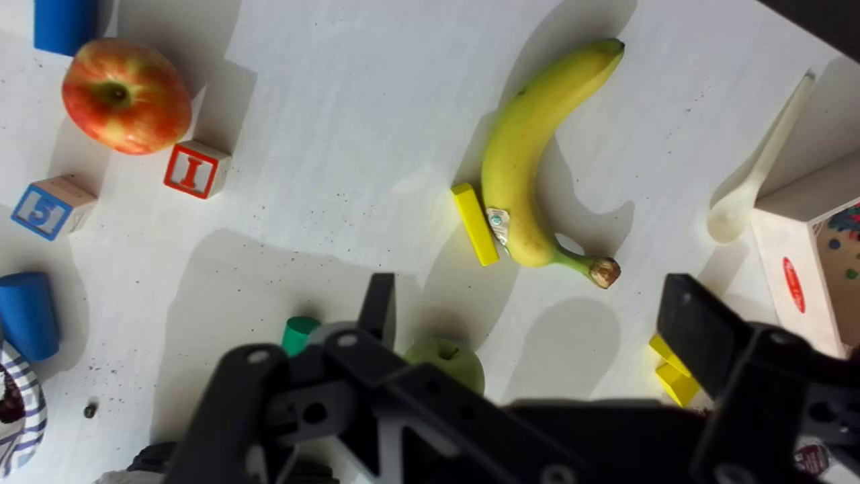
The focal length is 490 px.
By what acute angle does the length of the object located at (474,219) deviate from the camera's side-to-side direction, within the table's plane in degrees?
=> 67°.
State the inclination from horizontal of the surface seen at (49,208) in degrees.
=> 3°.
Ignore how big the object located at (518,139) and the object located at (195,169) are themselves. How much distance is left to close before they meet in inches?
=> 7.1 inches.
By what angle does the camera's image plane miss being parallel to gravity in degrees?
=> 73°.
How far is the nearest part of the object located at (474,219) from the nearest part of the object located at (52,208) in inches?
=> 9.8 inches.
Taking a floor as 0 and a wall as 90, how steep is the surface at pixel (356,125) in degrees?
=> 0°.
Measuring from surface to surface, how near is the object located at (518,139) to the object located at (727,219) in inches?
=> 3.5 inches.
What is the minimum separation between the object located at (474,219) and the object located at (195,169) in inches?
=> 6.3 inches.
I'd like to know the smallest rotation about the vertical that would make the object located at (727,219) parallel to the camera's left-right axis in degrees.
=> 71°.
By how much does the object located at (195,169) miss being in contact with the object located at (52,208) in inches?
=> 2.2 inches.
